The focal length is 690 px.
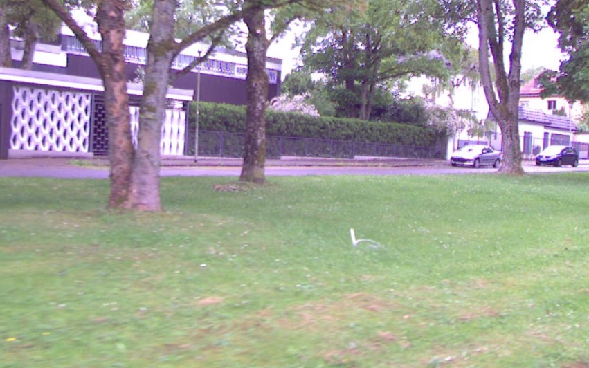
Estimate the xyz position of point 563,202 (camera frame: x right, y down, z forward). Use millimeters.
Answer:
(5724, 359, 14992)

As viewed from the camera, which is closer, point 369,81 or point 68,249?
point 68,249

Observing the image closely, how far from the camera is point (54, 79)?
2645 centimetres

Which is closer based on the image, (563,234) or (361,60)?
(563,234)

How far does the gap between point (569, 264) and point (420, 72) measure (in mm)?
40964

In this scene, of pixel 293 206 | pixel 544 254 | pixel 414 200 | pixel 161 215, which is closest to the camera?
pixel 544 254

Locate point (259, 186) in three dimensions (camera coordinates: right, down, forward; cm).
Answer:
(-76, 4, 1508)

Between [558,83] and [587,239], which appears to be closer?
[587,239]

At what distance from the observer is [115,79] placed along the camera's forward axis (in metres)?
9.67

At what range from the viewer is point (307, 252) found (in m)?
7.36

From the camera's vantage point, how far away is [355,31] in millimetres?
38867

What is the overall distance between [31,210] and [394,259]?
503 cm

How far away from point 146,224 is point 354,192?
7189 mm

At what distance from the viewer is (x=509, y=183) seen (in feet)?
66.0

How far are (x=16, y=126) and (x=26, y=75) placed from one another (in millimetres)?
1880

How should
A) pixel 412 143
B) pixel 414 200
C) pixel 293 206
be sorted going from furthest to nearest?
1. pixel 412 143
2. pixel 414 200
3. pixel 293 206

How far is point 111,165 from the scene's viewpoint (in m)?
9.59

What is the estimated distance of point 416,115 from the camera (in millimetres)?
47049

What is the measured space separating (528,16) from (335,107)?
20.5 metres

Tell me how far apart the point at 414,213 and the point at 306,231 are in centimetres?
282

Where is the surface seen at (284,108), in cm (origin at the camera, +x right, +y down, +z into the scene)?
(-58, -393, 3697)

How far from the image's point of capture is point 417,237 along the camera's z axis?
922 centimetres

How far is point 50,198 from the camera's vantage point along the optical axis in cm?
1120
